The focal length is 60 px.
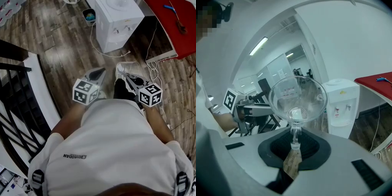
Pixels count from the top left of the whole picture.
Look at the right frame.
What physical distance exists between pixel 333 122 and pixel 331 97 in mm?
313

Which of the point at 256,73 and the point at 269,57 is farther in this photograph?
the point at 256,73

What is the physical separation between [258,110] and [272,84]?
3454 mm

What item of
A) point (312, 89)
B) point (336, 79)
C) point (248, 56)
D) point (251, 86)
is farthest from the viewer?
point (251, 86)

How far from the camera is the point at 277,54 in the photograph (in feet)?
7.69

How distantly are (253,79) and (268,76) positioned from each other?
1.15 m

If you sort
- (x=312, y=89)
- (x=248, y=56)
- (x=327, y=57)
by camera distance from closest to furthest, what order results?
(x=312, y=89) < (x=327, y=57) < (x=248, y=56)

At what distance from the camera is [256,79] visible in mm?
3362

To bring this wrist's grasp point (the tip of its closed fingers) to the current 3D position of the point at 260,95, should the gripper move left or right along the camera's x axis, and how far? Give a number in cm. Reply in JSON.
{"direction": "left", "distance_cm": 66.0}

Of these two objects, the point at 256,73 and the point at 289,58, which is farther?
the point at 256,73

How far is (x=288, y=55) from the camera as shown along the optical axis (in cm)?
258.9

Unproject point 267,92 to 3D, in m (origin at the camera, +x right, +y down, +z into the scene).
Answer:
(-0.581, -0.113, 1.198)

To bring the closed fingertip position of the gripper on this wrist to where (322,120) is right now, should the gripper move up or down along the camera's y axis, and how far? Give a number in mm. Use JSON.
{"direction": "down", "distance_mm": 437}

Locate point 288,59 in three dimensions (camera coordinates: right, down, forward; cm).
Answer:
(-30.3, -205.5, 274.8)

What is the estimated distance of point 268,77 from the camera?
10.430 ft

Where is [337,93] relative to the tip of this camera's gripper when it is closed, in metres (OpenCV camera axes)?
(0.322, -0.089, 0.256)

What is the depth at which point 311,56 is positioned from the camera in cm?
206.2

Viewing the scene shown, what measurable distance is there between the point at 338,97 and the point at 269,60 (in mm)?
3337

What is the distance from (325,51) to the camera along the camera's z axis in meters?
0.56

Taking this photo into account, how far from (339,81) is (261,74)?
12.853ft

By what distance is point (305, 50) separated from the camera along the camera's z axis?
2029mm

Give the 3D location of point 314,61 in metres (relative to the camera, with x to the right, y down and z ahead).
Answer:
(0.869, -1.524, 2.111)

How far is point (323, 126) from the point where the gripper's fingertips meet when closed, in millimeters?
1158

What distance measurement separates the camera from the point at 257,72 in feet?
10.50

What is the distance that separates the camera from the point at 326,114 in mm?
1054

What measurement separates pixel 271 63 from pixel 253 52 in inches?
40.03

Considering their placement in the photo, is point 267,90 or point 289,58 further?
point 289,58
